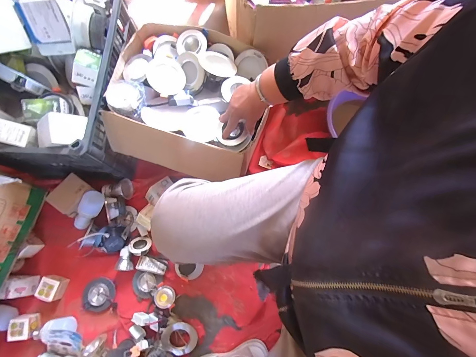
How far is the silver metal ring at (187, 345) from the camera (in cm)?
68.2
